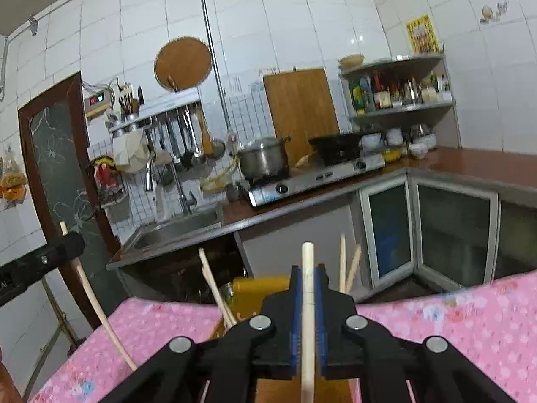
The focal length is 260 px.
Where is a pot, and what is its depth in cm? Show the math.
Position in the image: (262, 158)
Edge pixels: (239, 163), (286, 153)
Span in the image = √((286 - 239)² + (163 - 153)²) = 48 px
Actual span ≈ 23.5 cm
Depth = focal length × actual span / span in the image = 260 × 23.5 / 48 = 127.3 cm
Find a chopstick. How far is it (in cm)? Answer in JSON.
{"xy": [97, 309], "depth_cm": 13.6}
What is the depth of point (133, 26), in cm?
110.8
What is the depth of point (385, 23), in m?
1.67
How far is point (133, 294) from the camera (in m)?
0.93
